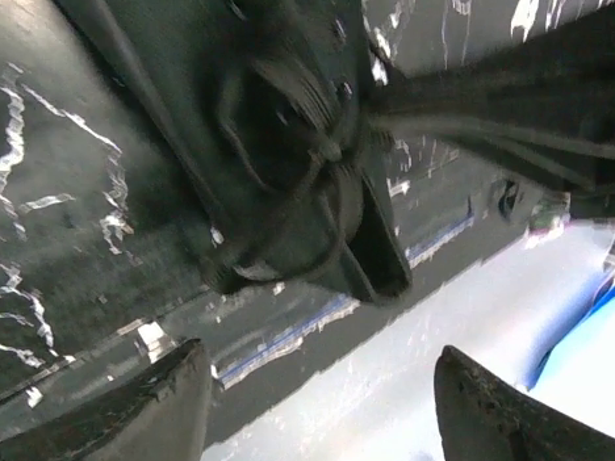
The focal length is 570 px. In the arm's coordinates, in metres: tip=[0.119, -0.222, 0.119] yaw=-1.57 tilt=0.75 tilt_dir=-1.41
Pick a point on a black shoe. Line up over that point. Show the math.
Black shoe: at (229, 34)
Spot straight below the gripper: (124, 176)
Error right in the image ≈ 0.026 m
Error up in the image ≈ 0.055 m
Image right, in the arm's axes = (cos(yaw), sin(yaw)) = (cos(-1.57), sin(-1.57)) = (0.001, -1.000)
Image up, in the arm's axes = (-sin(yaw), cos(yaw)) = (1.000, 0.001)
Move = error right × image right + error up × image up = 0.026 × (0.001, -1.000) + 0.055 × (1.000, 0.001) = (0.055, -0.026) m
Goal = tip + move = (0.119, -0.222) + (0.055, -0.026) = (0.174, -0.248) m
Length of the move = √(0.055² + (-0.026)²) = 0.061 m
Lined up to begin with (within 0.02 m)? 0.061 ≥ 0.02, so no
